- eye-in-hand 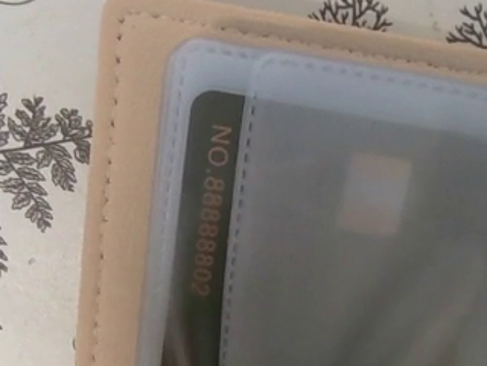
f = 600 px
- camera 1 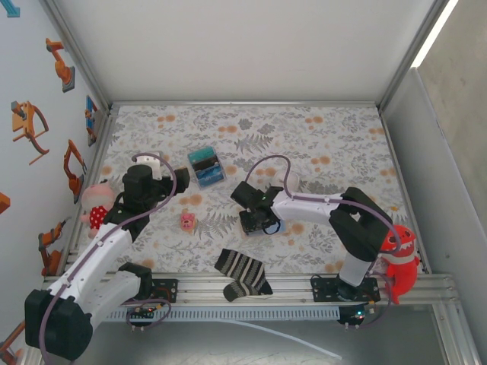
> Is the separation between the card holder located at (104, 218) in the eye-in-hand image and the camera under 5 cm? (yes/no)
no
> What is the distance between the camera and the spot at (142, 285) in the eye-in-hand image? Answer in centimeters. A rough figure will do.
about 10 cm
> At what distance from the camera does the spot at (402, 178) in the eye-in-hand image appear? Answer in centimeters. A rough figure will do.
about 9 cm
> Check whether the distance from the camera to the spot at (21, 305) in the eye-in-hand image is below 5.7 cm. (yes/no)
no
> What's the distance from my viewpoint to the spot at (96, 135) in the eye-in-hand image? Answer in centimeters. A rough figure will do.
about 10 cm
